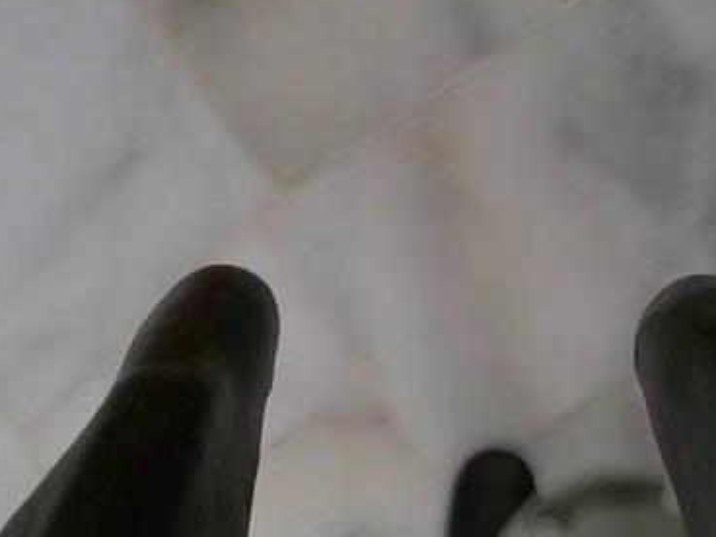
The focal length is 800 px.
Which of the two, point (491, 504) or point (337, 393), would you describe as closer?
point (491, 504)

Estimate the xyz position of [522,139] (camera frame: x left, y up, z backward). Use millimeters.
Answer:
(-132, 104, -634)

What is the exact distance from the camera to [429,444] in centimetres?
62.8

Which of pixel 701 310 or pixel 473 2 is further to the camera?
pixel 473 2

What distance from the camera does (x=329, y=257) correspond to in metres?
0.65

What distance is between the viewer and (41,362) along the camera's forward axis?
2.171 ft

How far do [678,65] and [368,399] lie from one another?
368 mm

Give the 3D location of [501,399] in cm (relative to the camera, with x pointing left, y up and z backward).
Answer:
(-11.4, -10.5, -62.5)

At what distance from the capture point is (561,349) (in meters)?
0.62

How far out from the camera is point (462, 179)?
637 mm

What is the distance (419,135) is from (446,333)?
0.16 m

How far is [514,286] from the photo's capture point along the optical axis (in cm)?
62.9

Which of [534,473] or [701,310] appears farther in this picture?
[534,473]

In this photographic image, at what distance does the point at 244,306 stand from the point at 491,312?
0.55 meters

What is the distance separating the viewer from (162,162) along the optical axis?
66.0cm

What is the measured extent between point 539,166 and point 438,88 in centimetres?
10.3

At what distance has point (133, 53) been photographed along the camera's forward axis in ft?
2.19
